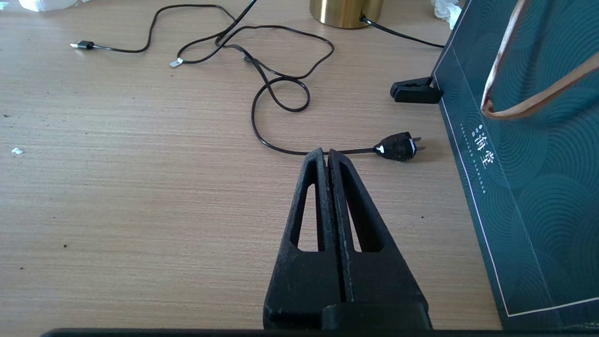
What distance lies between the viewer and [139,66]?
43.9cm

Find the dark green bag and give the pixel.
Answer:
(538, 186)

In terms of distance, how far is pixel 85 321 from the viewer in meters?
0.253

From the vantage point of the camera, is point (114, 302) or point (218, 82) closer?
point (114, 302)

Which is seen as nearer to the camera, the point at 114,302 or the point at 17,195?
the point at 114,302

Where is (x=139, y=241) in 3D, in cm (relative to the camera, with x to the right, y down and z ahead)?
(-16.0, 7.1, 29.7)

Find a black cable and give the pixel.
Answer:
(262,89)

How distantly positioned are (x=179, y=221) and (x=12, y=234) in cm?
16.0

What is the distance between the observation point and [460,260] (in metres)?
0.309

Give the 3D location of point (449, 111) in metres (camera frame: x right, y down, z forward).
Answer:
(0.201, -0.079, 0.404)

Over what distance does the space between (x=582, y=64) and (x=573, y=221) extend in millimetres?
109

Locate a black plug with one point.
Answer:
[398,145]

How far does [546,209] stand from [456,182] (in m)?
0.128

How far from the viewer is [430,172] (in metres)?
0.368

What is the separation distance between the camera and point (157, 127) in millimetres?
379

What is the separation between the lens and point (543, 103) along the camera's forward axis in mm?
232

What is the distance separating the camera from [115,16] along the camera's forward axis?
0.502 meters

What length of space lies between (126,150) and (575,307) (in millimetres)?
443

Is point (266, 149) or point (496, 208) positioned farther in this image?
point (266, 149)

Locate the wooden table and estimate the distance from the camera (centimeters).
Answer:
(117,186), 32.9 centimeters

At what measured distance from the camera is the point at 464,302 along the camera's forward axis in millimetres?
285
